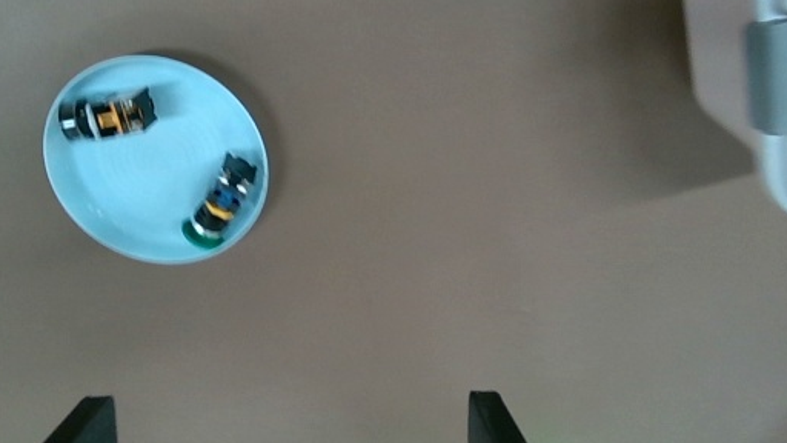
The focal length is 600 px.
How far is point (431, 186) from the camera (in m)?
0.517
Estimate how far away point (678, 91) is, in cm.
47.8
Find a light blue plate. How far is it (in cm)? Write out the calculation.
Location: (129, 188)
Opposite edges: (45, 159), (266, 159)
Apparent size = 266 - 45 = 221 px
Real size: about 18.7 cm
Depth = focal length * real size / apparent size = 600 * 18.7 / 221 = 50.8 cm
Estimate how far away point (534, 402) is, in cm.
61.8
